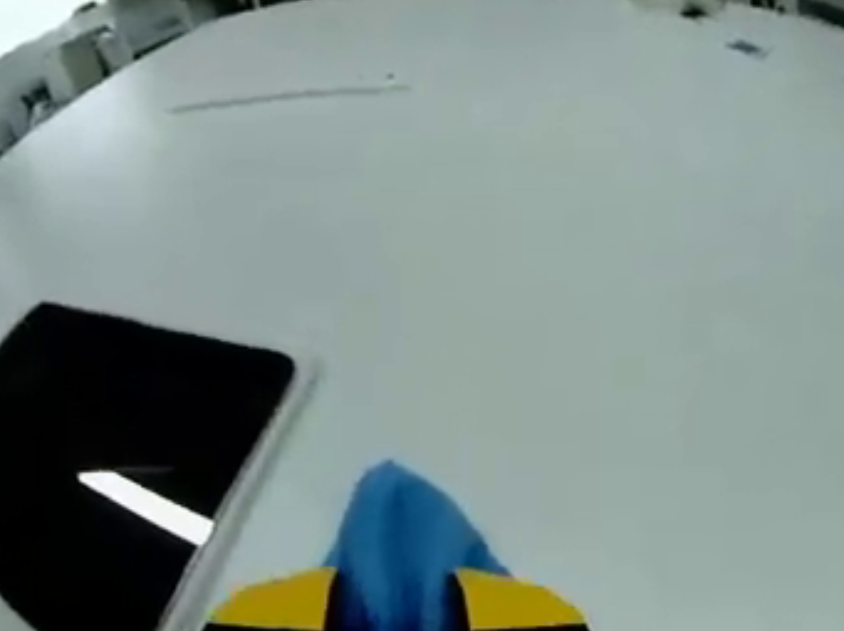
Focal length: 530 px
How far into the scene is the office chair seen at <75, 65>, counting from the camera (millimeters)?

approx. 3456 millimeters

